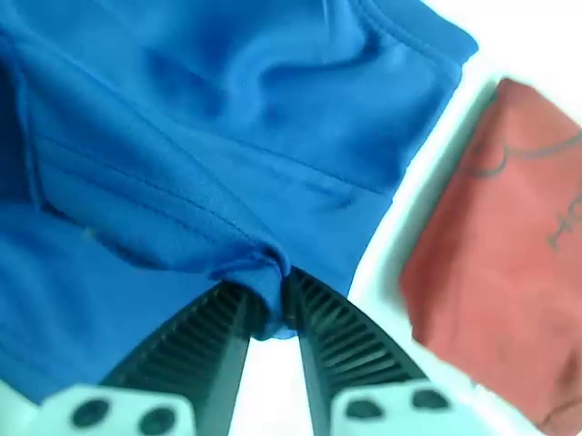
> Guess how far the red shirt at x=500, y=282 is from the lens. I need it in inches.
7.6 in.
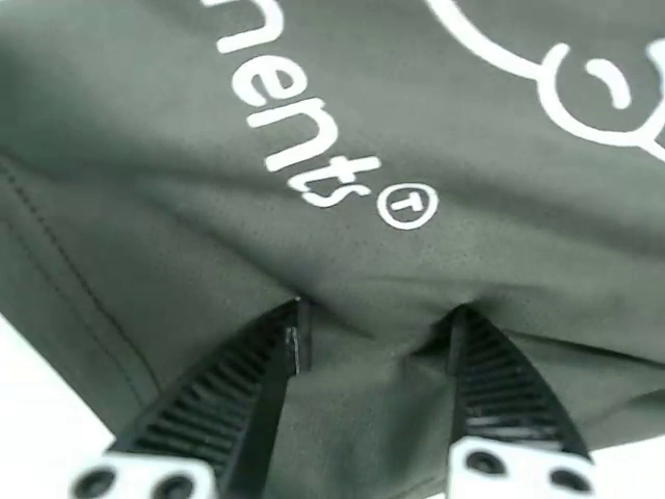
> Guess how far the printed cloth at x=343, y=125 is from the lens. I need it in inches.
3.8 in.
